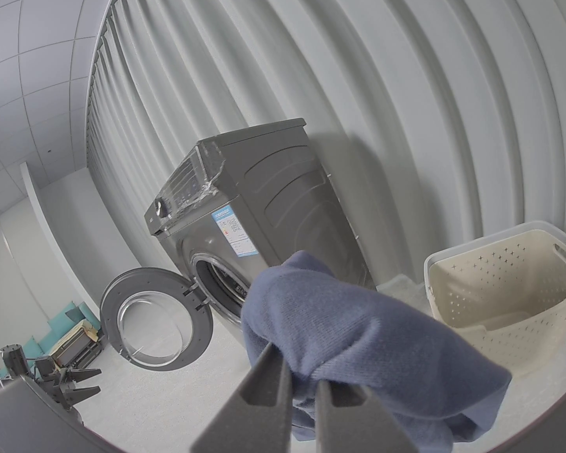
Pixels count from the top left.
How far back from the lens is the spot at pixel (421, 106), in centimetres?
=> 50.2 cm
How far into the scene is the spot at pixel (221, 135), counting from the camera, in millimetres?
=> 371 mm
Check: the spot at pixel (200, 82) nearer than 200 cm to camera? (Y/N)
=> Y
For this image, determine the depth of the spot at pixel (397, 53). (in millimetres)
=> 452 mm
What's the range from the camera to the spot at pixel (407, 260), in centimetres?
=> 78.6 cm
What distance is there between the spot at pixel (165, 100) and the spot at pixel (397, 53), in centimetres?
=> 127.7 cm
